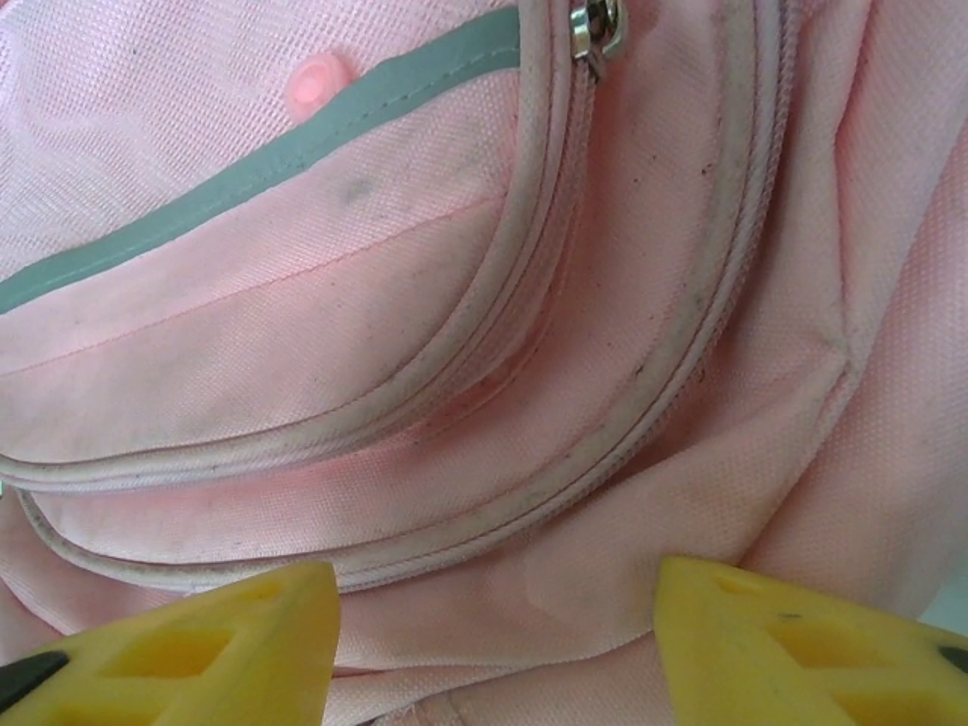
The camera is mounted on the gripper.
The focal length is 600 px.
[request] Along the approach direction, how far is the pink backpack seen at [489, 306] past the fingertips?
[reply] The pink backpack seen at [489, 306]: 21 mm.
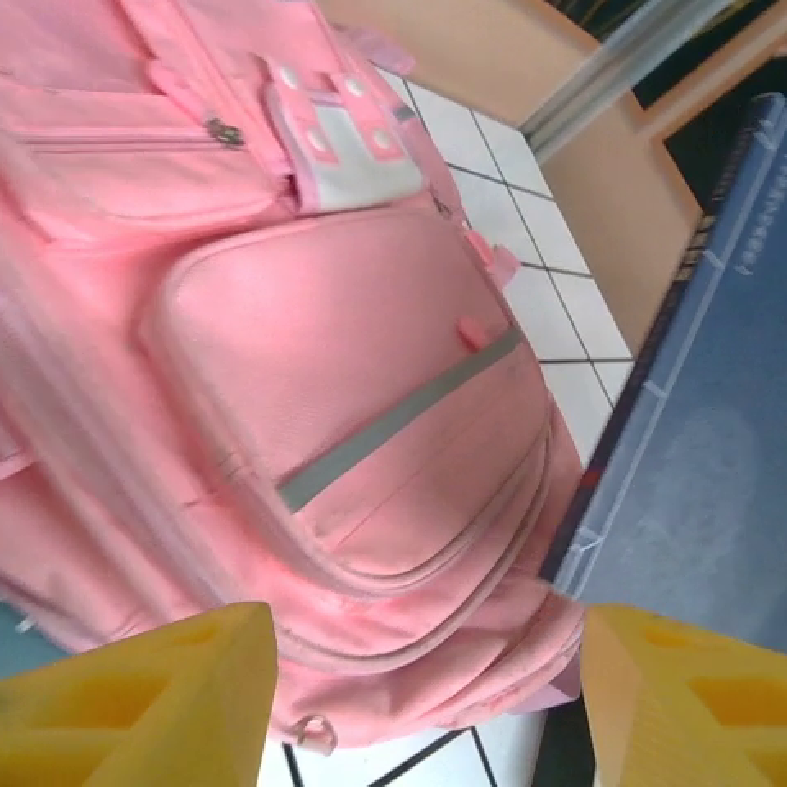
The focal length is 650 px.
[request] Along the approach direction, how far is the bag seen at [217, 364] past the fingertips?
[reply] The bag seen at [217, 364]: 125 mm.
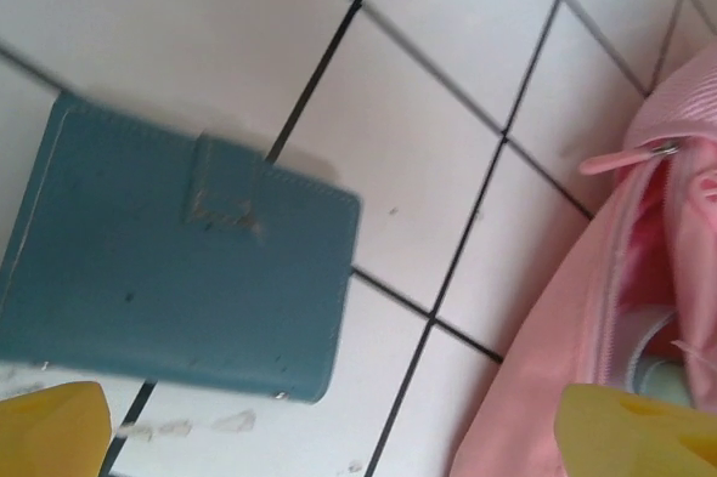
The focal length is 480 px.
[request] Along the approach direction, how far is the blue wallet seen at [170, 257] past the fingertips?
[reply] The blue wallet seen at [170, 257]: 54 mm.
